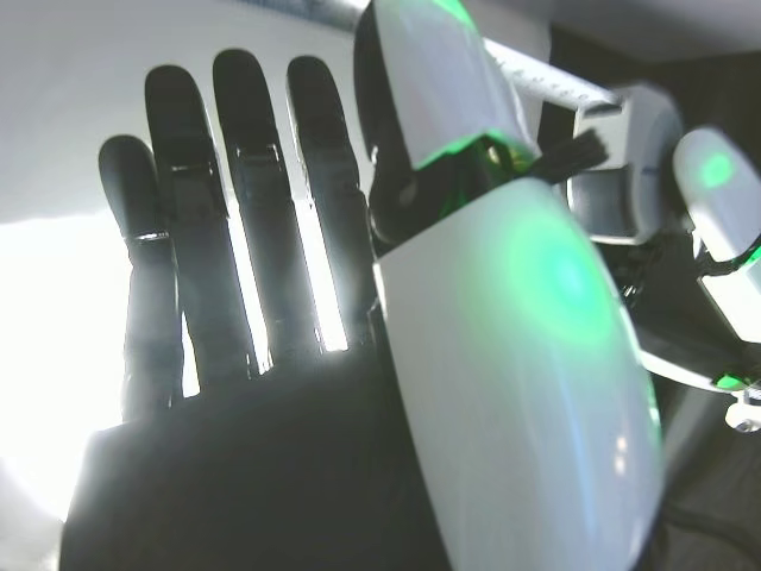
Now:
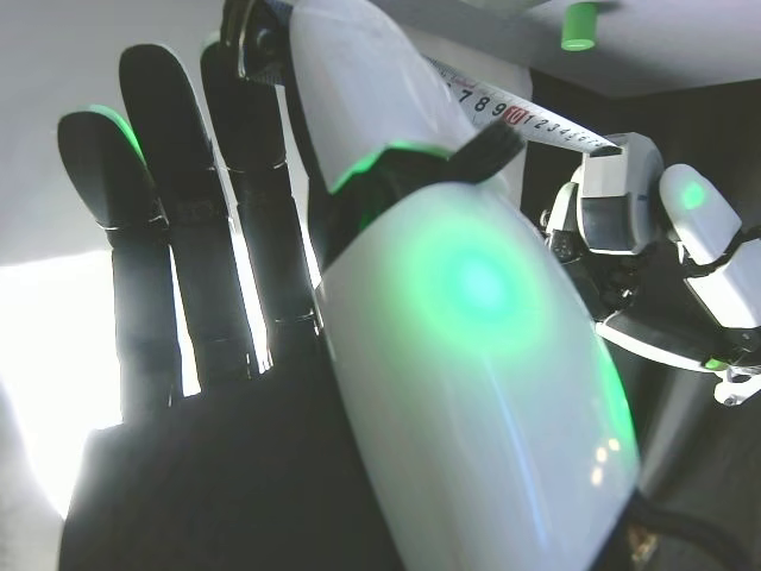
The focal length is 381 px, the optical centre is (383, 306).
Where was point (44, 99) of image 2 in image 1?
out of view
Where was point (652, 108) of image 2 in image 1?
[691, 76]
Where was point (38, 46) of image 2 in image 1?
out of view
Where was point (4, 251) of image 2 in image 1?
out of view
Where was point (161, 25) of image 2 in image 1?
out of view
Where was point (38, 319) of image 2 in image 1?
out of view
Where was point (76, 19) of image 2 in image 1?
out of view
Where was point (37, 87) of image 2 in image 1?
out of view
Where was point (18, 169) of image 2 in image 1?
out of view
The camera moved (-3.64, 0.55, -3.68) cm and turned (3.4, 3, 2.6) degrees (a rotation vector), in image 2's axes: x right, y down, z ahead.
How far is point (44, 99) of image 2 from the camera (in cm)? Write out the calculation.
In image 1: out of view, so can't triangulate
Estimated depth ≈ 24.5 cm
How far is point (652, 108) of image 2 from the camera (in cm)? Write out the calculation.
In image 1: (691, 76)
Lens distortion: too large to triangulate
Estimated depth ≈ 54.0 cm
